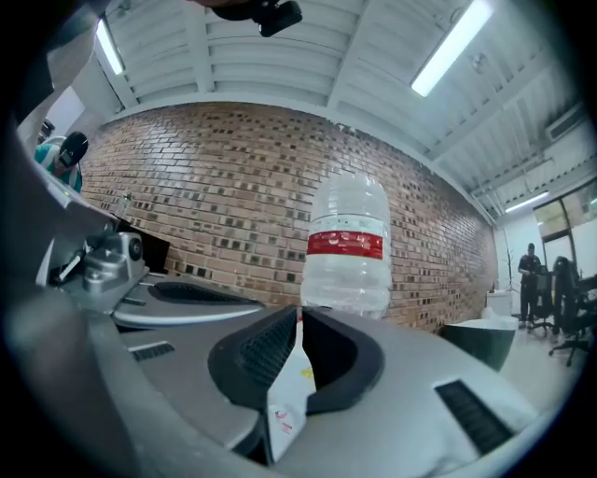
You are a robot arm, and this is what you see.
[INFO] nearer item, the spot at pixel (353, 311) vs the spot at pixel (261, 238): The spot at pixel (353, 311)
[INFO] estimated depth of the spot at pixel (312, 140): 1017mm
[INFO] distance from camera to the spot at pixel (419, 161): 1339mm
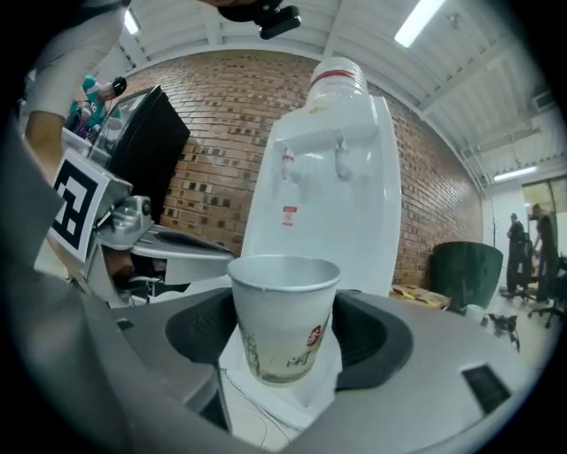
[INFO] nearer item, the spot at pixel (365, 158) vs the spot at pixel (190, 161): The spot at pixel (365, 158)
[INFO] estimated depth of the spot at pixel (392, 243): 153mm
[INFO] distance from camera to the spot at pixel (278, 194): 309mm
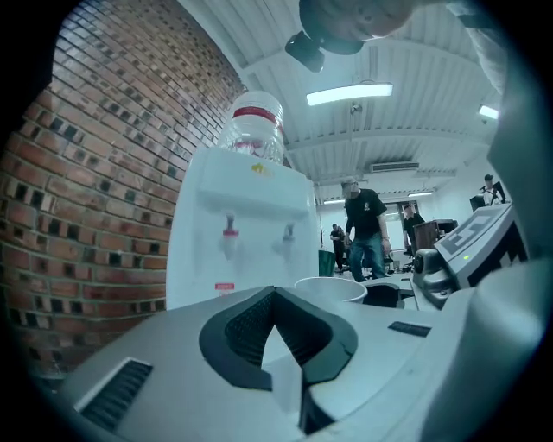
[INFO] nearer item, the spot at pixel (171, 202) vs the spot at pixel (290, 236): The spot at pixel (290, 236)
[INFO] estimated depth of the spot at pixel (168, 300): 137mm
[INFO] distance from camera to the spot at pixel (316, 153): 2826mm
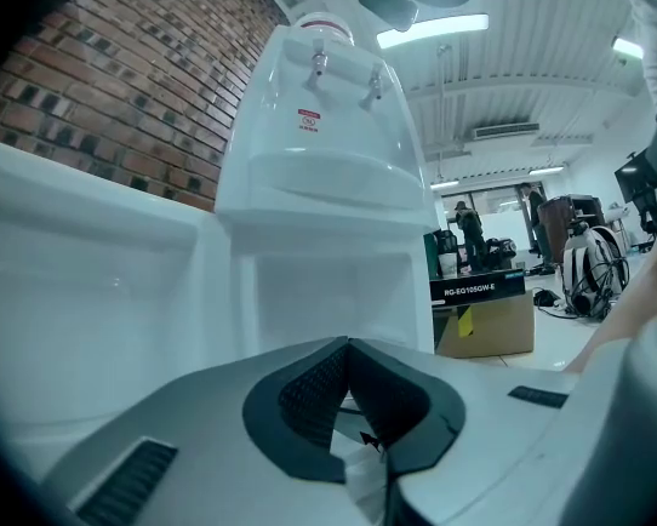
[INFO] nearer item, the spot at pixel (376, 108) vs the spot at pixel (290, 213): The spot at pixel (290, 213)
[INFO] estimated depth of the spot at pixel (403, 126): 261mm
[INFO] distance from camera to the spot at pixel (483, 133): 2090mm
